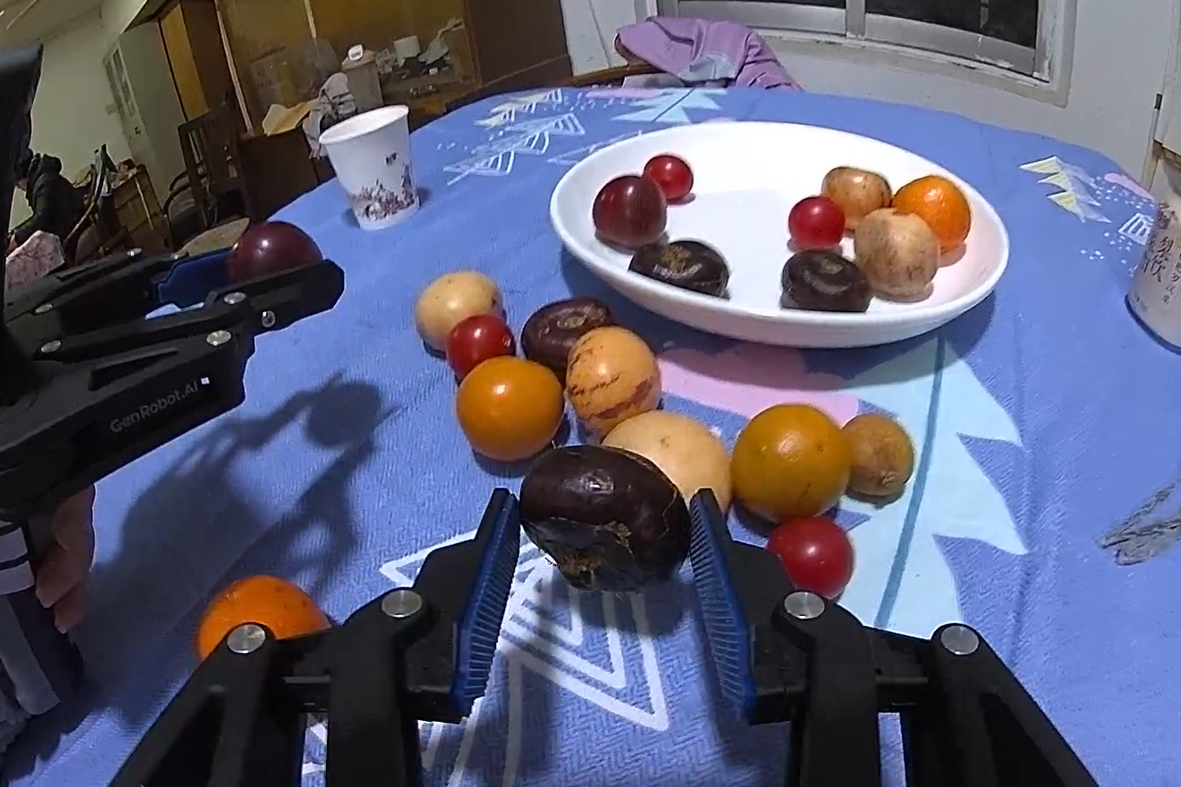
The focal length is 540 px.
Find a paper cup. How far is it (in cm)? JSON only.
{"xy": [368, 146], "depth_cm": 33.4}
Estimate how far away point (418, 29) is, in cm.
123.1
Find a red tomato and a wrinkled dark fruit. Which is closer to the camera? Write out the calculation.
Red tomato: at (812, 545), depth ~ 13.1 cm
Wrinkled dark fruit: at (604, 511), depth ~ 10.5 cm
Compare the depths: 10.5 < 13.1
Closer to the camera: wrinkled dark fruit
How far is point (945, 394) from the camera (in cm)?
19.2
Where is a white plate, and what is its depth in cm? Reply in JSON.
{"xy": [754, 169], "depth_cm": 35.1}
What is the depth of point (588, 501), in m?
0.107
